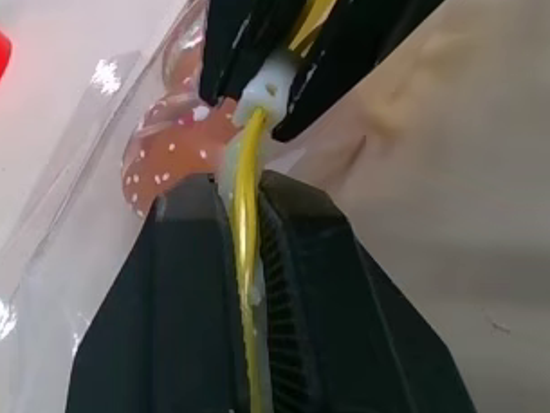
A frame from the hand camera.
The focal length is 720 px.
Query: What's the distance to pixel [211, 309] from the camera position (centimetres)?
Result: Close to 6.8 centimetres.
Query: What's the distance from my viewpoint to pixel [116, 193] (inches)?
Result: Roughly 10.0 inches.
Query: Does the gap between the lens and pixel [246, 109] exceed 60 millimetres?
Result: yes
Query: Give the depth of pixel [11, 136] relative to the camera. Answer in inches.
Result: 13.5 inches from the camera.
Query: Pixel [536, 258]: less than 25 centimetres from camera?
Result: yes
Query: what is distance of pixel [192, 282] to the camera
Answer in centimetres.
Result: That's 7.1 centimetres.
